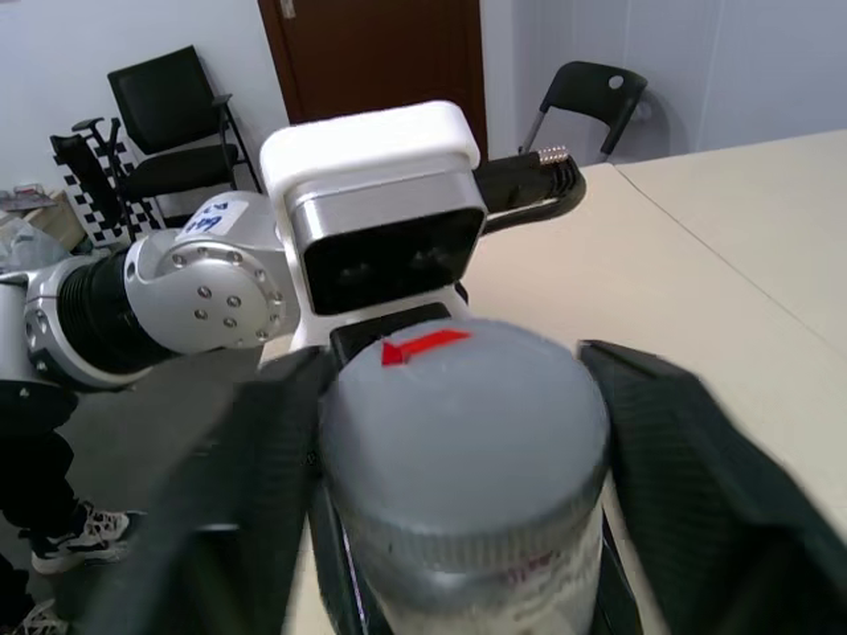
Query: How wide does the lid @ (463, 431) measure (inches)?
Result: Around 1.7 in.
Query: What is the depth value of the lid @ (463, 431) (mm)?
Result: Around 77 mm.
